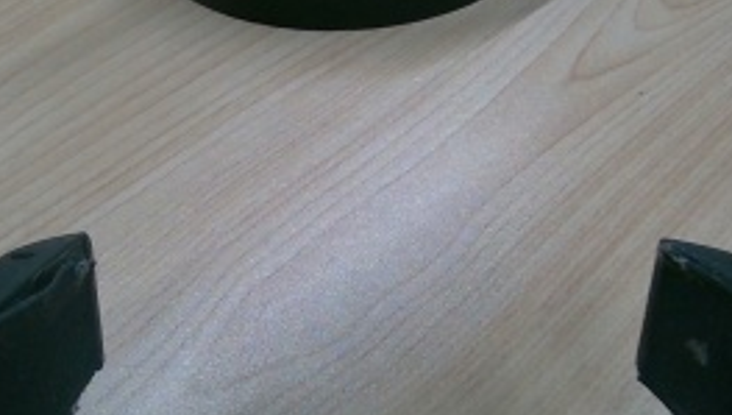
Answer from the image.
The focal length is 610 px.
[request] What is the depth value of the point at x=546, y=213? No need to be exact. Don't use digits.
[reply] One hundred forty-eight millimetres
[request] What is the depth value of the point at x=179, y=215? No need to be exact. Don't use digits.
[reply] One hundred forty-four millimetres
[request] What is the depth value of the point at x=352, y=199? No need to be exact. Don't use digits.
[reply] One hundred forty-eight millimetres
[request] What is the depth value of the point at x=371, y=249? No need to be exact. Don't use digits.
[reply] One hundred forty millimetres
[request] What is the depth value of the point at x=29, y=260? No need to be exact. Don't use digits.
[reply] Seventy-eight millimetres
[request] What is the depth value of the point at x=115, y=40? No need to be exact. Don't use digits.
[reply] One hundred eighty millimetres
